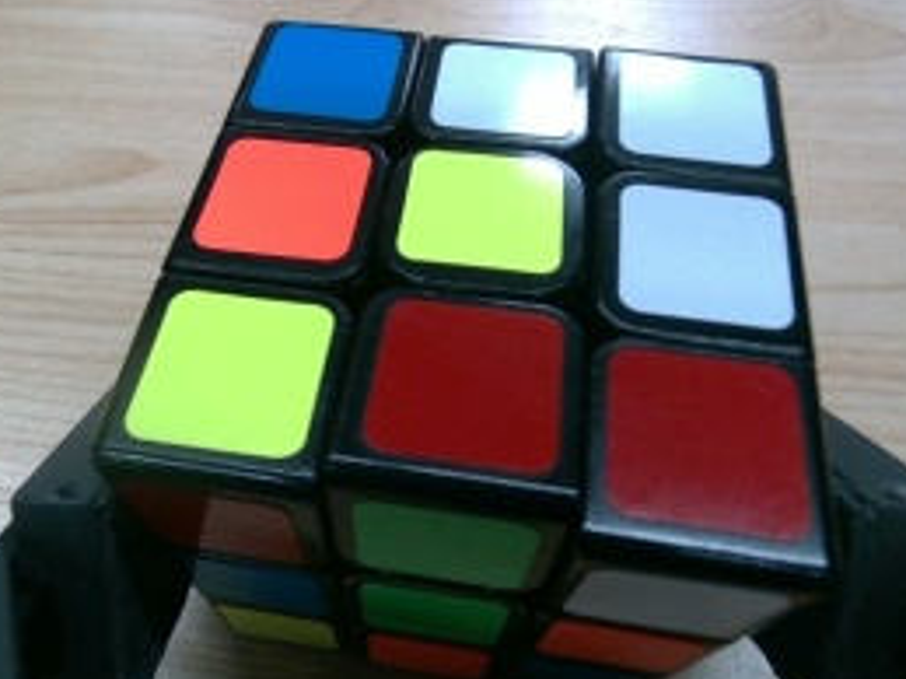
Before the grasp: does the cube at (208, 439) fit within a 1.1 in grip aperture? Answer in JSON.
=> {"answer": true}
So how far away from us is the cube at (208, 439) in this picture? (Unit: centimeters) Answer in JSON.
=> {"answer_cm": 5.5}
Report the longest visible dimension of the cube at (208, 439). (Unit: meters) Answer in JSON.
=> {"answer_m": 0.023}
